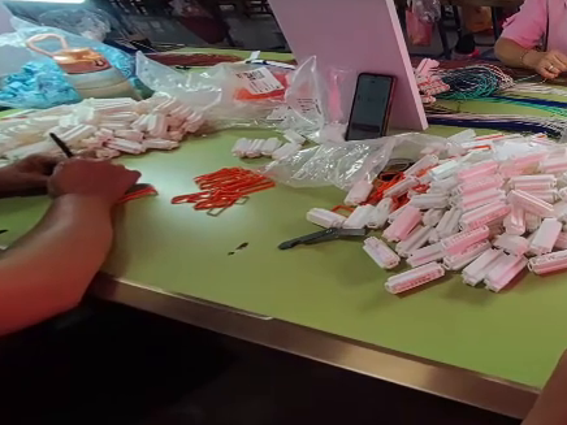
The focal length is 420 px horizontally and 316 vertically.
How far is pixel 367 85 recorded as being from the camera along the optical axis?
0.76 meters

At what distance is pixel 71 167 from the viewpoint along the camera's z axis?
0.83m

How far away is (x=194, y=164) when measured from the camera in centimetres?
91.8

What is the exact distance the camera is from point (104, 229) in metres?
0.75

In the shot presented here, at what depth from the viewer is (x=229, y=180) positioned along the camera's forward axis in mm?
808

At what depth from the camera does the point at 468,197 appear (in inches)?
18.79

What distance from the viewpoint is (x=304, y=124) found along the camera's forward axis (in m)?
0.90

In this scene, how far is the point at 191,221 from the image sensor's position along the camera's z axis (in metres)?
0.75

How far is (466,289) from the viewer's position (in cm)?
44.8
